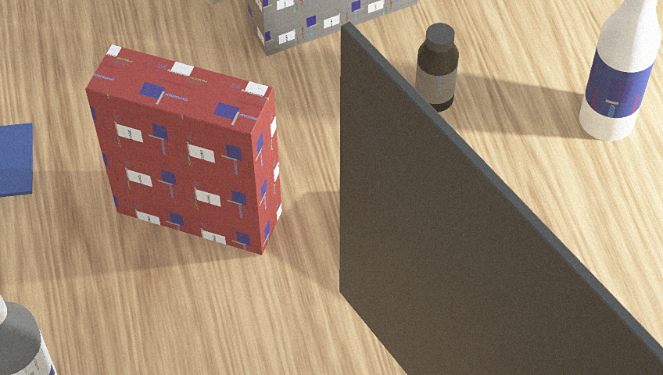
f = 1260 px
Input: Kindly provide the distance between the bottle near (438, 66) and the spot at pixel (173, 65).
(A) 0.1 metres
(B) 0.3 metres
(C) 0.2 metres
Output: B
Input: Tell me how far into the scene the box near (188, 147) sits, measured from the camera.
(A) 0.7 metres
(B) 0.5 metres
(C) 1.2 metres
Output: C
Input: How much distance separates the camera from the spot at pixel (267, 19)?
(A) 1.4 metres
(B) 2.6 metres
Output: A
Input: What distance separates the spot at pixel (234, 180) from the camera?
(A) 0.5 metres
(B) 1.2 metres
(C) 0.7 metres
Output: B
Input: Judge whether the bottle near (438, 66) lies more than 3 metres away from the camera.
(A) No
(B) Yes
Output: A
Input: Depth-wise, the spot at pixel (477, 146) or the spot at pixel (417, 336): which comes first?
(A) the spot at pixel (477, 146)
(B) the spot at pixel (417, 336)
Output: B
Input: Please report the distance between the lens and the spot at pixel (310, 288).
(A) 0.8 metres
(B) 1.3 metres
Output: B
